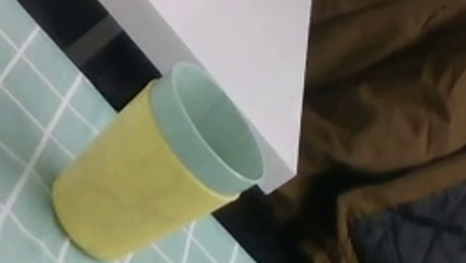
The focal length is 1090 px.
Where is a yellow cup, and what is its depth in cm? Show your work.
Position in the image: (150, 170)
Edges: (59, 225), (238, 111)
Apparent size = sqrt((238 - 59)^2 + (225 - 111)^2) = 212 px
True size ≈ 11.7 cm
Distance from the camera = focal length * true size / apparent size = 1090 * 11.7 / 212 = 60.2 cm
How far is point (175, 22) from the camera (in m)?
0.919
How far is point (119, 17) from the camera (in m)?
0.902
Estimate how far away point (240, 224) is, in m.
1.600
